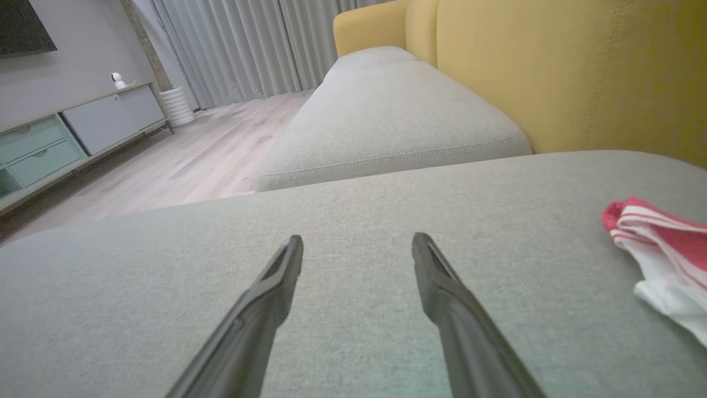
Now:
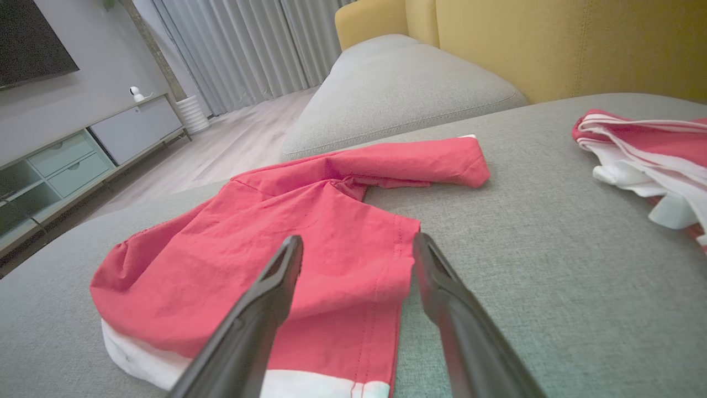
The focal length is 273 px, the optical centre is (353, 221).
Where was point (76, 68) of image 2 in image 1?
[53, 48]
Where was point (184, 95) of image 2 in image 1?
[170, 85]
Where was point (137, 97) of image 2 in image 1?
[118, 84]
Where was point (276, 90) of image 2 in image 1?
[268, 90]
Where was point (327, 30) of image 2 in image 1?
[325, 34]
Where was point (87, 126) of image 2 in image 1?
[59, 111]
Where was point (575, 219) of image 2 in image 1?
[617, 363]
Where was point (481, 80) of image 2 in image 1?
[482, 114]
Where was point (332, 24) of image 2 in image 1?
[330, 28]
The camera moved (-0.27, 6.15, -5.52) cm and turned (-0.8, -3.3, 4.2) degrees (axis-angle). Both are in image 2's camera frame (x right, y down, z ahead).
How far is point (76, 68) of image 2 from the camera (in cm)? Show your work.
In image 1: (53, 48)
Lens distortion: too large to triangulate
Depth ≈ 202.3 cm
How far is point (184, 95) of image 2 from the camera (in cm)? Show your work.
In image 1: (170, 85)
Lens distortion: small
Corrected for the turn = (170, 85) rotated by (0.8, 3.3, -4.2) degrees = (182, 98)
Parallax in y = 98 − 95 = 3 px, too small to triangulate
Depth ≈ 298.7 cm
